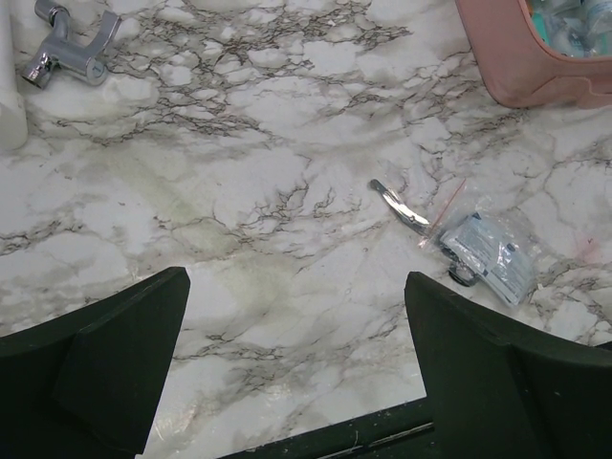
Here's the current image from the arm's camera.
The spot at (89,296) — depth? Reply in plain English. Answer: Judging by eye, the spot at (89,296) is 330 mm from the camera.
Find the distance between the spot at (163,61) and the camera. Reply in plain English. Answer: The spot at (163,61) has a depth from the camera of 373 mm.
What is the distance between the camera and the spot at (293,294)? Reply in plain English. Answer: The spot at (293,294) appears at a camera distance of 355 mm.
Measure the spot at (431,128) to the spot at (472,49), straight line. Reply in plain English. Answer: The vector from the spot at (431,128) to the spot at (472,49) has a length of 113 mm.
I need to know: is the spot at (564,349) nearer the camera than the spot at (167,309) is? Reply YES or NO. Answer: YES
